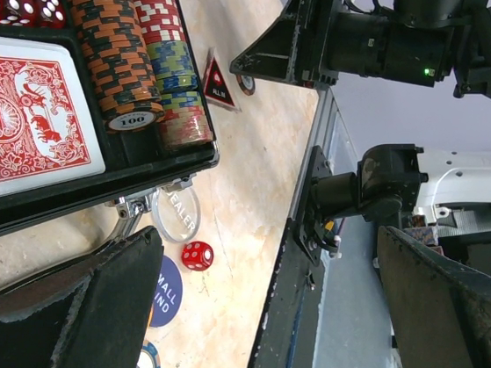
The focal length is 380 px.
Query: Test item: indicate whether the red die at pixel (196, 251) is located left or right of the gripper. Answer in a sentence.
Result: From the hand's current position, the red die at pixel (196, 251) is to the left.
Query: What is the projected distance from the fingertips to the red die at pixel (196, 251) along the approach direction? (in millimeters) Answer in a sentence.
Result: Along the gripper's pointing direction, the red die at pixel (196, 251) lies ahead of the fingertips by 66 mm.
